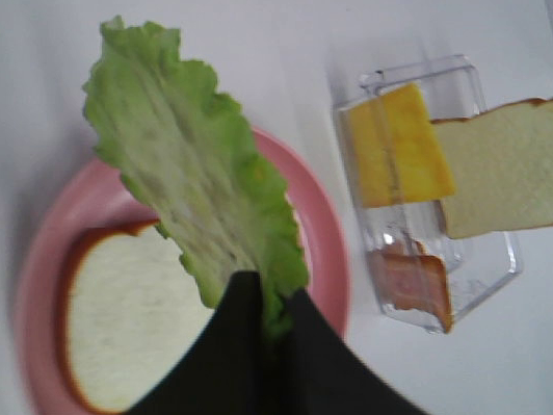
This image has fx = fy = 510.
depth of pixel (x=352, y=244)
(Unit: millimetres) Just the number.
407
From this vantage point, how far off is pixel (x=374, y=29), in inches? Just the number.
17.2
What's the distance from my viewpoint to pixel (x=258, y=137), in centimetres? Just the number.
31.7
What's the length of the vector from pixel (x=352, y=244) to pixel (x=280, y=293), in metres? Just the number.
0.309
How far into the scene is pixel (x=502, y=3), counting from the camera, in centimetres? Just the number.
56.9
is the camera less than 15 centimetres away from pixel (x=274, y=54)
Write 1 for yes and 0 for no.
0
